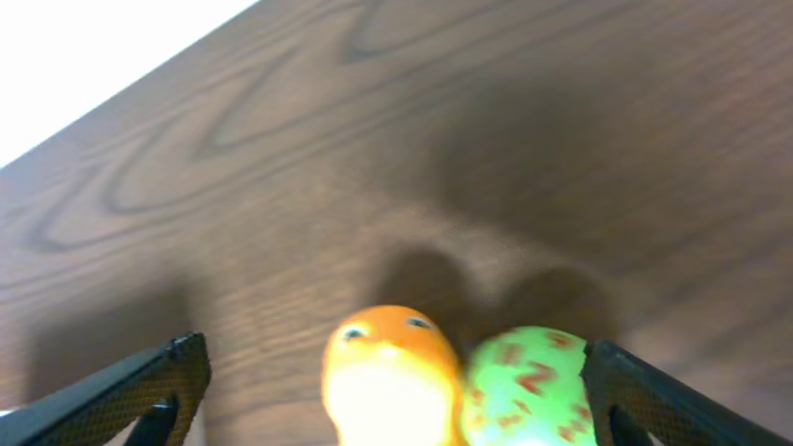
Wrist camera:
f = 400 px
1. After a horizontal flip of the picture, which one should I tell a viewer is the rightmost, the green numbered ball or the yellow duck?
the yellow duck
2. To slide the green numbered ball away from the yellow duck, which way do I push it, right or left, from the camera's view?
right
